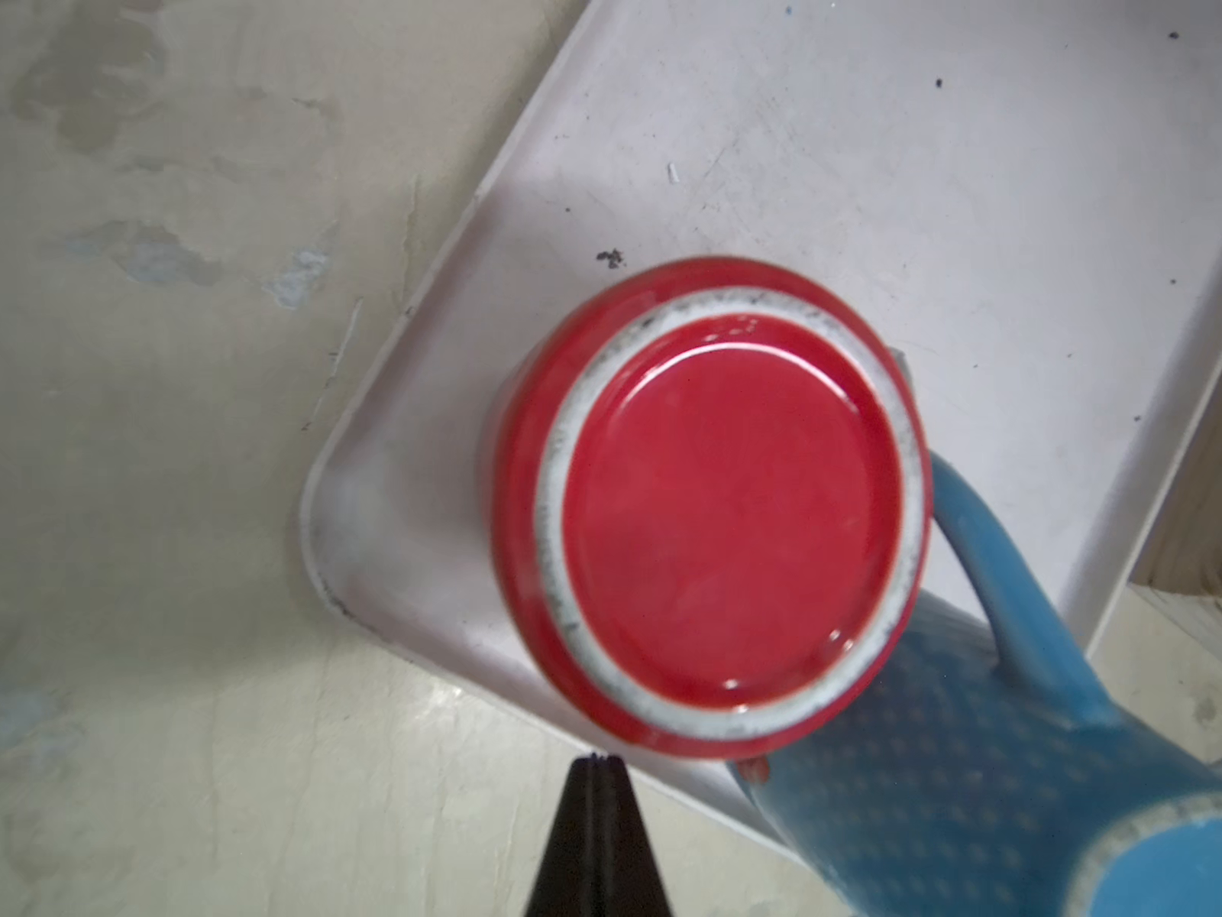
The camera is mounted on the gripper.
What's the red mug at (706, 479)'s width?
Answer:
0.076 m
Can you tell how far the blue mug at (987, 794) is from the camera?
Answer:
0.092 m
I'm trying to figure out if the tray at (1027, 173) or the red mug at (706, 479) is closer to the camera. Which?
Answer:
the red mug
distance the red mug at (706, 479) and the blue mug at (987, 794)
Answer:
0.074 m
